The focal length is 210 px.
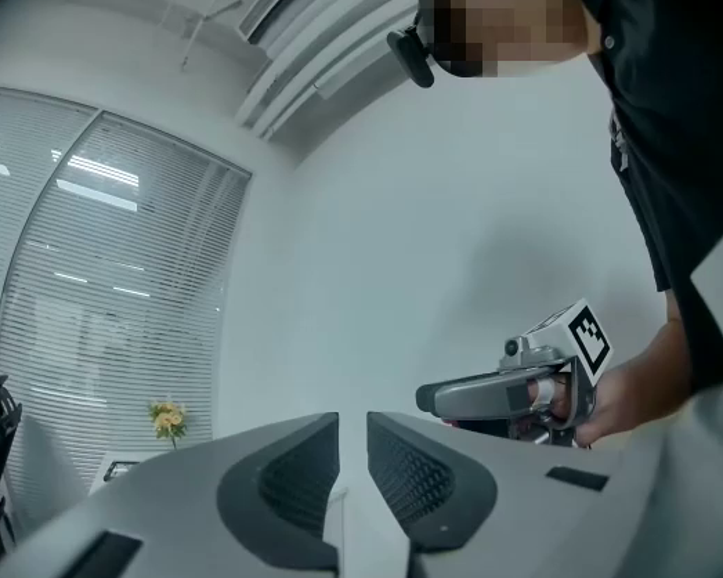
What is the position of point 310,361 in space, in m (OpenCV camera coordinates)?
(-0.221, 0.310, 0.843)

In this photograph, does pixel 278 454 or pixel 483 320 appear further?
pixel 483 320

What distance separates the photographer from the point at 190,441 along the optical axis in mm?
654

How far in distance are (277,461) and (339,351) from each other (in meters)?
0.728

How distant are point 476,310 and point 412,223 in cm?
37.2

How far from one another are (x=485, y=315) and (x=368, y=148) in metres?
1.015

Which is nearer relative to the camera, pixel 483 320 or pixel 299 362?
pixel 483 320

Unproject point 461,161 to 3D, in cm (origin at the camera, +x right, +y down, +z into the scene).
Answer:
(35.0, -46.0, 64.9)

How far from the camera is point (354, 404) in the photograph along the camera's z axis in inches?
25.52

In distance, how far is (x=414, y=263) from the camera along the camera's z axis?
664 millimetres

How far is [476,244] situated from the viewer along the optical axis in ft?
1.806

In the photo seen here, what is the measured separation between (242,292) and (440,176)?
43.15 inches

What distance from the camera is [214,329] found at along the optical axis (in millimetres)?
914

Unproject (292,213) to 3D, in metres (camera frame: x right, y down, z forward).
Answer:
(-0.461, -0.513, 1.338)

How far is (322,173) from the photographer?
123.9 cm

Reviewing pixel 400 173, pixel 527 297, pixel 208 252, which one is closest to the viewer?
pixel 527 297

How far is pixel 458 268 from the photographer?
0.566 meters

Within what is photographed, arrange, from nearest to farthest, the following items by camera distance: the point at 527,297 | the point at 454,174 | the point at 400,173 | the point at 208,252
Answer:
the point at 527,297 → the point at 454,174 → the point at 400,173 → the point at 208,252

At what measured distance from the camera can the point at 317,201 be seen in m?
1.172

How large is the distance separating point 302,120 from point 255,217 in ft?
3.466

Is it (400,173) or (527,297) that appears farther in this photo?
(400,173)

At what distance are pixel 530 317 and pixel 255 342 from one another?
1200 millimetres

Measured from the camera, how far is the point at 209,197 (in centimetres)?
100.9
